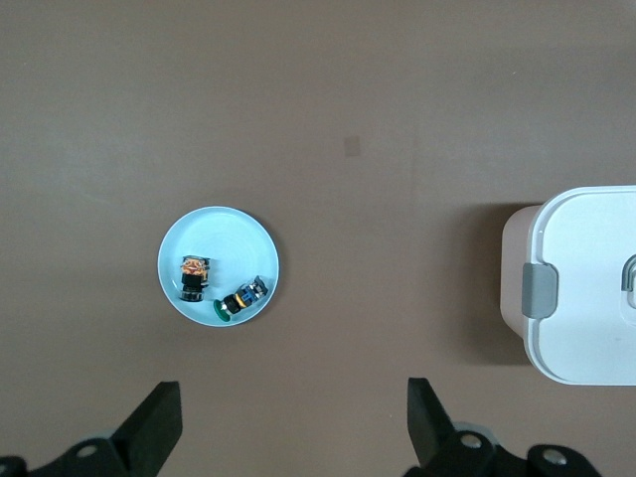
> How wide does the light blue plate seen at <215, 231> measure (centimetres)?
About 18.6 cm.
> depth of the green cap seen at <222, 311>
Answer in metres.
About 0.583 m.
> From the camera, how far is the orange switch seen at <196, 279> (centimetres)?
About 57.5 cm.
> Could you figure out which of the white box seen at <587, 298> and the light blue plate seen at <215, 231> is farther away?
The light blue plate.
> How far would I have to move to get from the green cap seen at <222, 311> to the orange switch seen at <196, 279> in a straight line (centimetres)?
About 6.2 cm.
